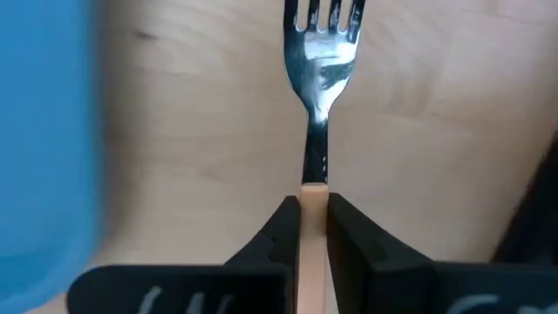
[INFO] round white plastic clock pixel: no round white plastic clock visible
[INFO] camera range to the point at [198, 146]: 5.1 inches
